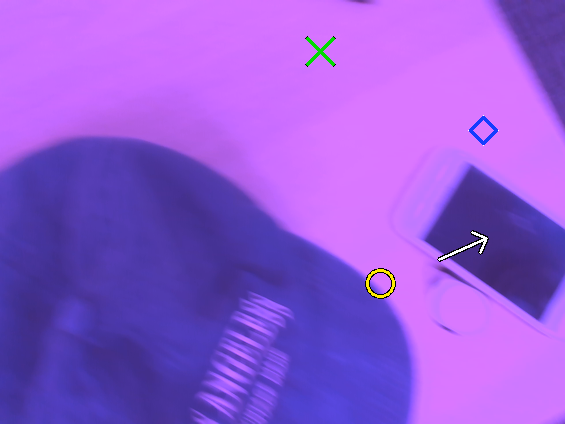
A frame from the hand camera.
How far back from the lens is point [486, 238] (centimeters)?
Around 34.5cm.

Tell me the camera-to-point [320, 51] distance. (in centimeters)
It's roughly 34.8cm from the lens.

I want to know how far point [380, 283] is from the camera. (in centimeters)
Its depth is about 34.5cm.

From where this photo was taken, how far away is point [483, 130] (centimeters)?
I'd say 35.1cm.

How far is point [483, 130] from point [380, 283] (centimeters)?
About 12.0cm apart.

